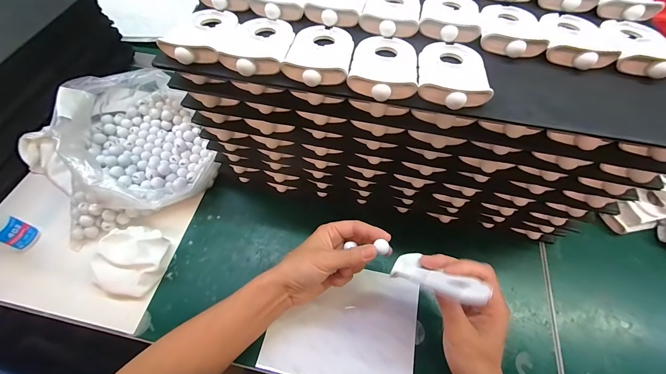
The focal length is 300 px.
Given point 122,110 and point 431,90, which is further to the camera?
point 122,110

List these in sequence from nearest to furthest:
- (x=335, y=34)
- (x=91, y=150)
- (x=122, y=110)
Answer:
(x=335, y=34) → (x=91, y=150) → (x=122, y=110)

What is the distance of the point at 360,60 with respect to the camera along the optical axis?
0.881 feet

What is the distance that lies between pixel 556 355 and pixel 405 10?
0.42 m

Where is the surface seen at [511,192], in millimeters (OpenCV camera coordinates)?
(203, 6, 338)

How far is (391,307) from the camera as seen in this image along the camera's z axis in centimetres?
37.3

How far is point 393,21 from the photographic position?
11.18 inches

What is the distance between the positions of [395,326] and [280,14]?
0.37 metres

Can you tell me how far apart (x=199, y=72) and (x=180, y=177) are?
0.649 feet

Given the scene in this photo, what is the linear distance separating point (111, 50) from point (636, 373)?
916mm

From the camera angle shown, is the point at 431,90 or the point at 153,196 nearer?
the point at 431,90

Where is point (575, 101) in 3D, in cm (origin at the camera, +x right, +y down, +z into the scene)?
(21.3, -7.5, 26.1)

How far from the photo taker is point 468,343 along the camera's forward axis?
10.85 inches

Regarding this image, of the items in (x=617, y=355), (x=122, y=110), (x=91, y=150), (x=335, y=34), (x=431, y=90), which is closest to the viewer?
(x=431, y=90)

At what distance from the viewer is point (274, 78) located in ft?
0.89

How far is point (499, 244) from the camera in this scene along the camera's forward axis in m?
0.41

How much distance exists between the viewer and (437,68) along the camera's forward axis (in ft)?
0.88

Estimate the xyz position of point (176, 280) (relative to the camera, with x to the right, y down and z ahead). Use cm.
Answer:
(-20.2, 12.1, 38.3)

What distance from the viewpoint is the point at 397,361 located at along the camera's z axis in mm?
342

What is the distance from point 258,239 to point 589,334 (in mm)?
429

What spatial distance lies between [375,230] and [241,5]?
0.915ft

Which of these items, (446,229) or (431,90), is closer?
(431,90)

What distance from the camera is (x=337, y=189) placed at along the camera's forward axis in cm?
43.5
